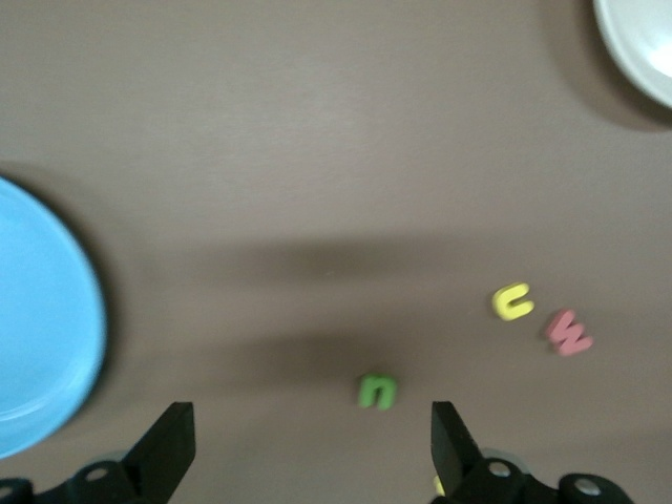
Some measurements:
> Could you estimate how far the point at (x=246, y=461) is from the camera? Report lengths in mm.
308 millimeters
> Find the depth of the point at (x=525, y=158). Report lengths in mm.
292 millimeters
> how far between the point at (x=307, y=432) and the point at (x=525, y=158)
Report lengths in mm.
260 millimeters
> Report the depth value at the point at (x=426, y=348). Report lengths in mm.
308 millimeters
